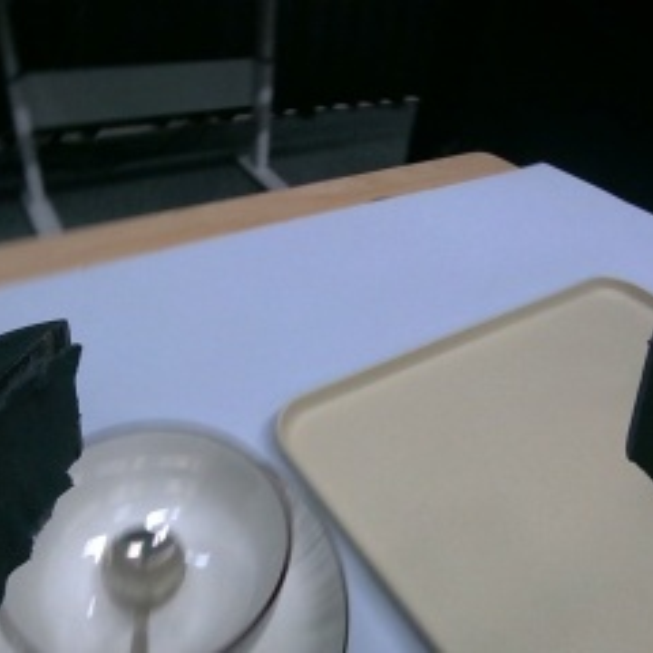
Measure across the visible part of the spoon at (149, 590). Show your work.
Physical size ~ 2.7 cm
Opposite edges: (110, 590), (175, 590)
Size in pixels = 175 - 110 = 65 px
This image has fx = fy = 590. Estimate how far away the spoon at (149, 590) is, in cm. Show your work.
Distance from the camera = focal length * physical size / size in pixels = 590 * 2.7 / 65 = 24.5 cm
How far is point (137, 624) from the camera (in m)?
0.246
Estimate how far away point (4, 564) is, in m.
0.073
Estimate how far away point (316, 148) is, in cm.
238.2
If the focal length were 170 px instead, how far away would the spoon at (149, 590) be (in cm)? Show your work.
Distance from the camera = focal length * physical size / size in pixels = 170 * 2.7 / 65 = 7.1 cm
